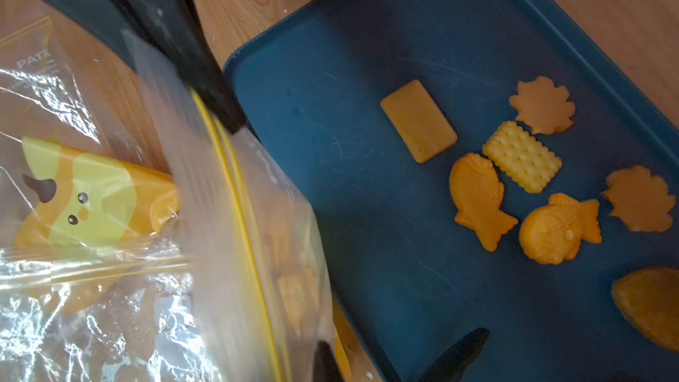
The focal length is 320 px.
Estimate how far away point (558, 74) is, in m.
0.259
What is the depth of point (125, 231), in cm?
24.0
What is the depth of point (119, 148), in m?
0.252
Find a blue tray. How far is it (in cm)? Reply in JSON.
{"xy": [445, 18], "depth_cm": 27.7}
